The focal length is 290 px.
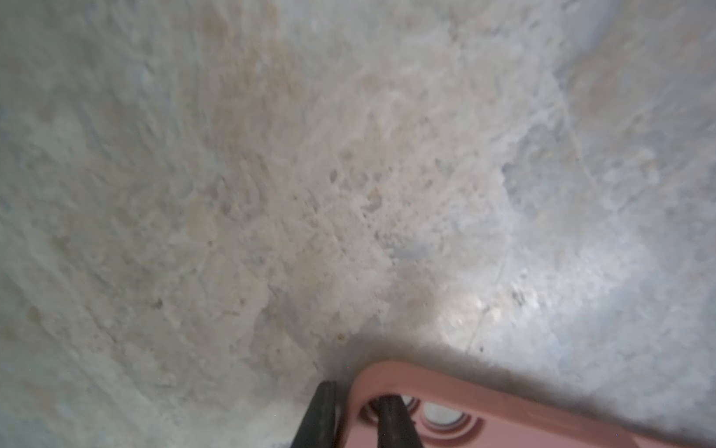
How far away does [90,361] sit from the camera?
3.69 inches

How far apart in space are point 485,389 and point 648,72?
3.35 inches

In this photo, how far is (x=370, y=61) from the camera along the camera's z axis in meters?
0.07

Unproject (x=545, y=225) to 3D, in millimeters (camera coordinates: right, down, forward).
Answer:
(48, 1, 77)

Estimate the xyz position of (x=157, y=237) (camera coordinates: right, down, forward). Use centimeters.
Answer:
(-5.6, 0.4, 8.0)

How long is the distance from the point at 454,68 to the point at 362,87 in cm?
2.1

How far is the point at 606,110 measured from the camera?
69mm

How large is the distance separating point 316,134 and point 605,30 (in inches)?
2.60

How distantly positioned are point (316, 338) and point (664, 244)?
0.317ft

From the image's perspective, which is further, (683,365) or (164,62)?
(683,365)

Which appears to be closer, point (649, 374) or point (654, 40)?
point (654, 40)

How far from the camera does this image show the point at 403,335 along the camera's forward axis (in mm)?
87

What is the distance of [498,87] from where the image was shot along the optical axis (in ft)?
0.22

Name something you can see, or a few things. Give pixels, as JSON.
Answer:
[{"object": "pink case", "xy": [536, 439]}]

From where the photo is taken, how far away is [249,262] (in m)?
0.08

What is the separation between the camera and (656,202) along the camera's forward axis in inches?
2.95

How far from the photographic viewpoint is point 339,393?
9.4 centimetres
